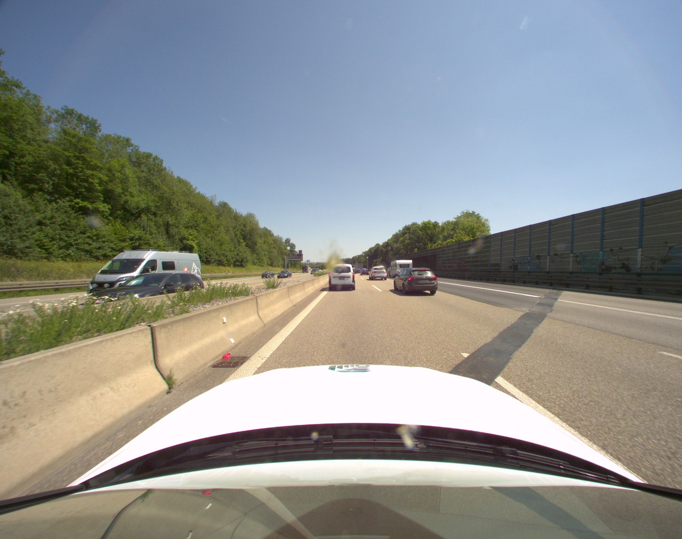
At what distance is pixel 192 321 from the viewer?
12.9ft

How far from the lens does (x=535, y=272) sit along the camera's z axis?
20985 millimetres

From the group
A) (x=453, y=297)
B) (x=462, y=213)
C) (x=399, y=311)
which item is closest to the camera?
(x=399, y=311)

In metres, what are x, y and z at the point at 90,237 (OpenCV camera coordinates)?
(-28.39, -3.34, 28.36)

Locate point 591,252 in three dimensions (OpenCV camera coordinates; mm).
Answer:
(15570, -955, 16150)

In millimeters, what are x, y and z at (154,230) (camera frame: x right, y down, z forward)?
(-29115, -5621, 38906)

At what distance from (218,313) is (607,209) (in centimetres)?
2122

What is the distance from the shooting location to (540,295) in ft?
41.0

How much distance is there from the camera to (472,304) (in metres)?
9.82

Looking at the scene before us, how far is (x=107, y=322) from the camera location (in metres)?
3.50

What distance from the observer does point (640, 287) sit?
13417mm

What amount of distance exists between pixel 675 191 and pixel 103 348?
68.3 feet

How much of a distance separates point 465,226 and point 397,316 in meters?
43.0

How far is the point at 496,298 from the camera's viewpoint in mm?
11398

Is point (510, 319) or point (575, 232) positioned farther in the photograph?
point (575, 232)

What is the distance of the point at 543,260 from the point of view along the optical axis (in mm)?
20133

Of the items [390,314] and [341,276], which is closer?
[390,314]

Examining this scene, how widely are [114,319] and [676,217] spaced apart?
2070cm

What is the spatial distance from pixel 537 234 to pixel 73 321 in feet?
85.9

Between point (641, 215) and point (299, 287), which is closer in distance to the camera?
point (299, 287)

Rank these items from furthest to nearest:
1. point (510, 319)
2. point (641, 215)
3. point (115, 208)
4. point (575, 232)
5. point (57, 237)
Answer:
point (115, 208) → point (57, 237) → point (575, 232) → point (641, 215) → point (510, 319)

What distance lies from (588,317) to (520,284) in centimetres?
1407

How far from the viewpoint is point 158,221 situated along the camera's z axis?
43.3m
